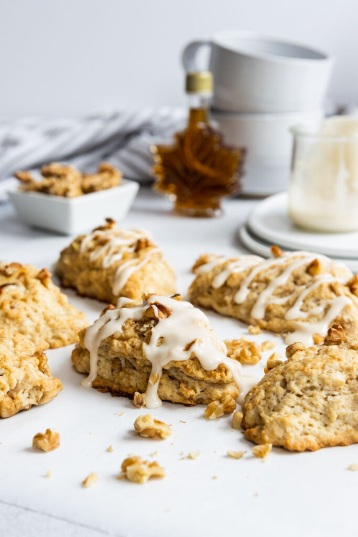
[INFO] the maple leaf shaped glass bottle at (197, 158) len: 0.118 m
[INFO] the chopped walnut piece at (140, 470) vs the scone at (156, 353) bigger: The scone
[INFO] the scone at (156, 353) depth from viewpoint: 0.496 m
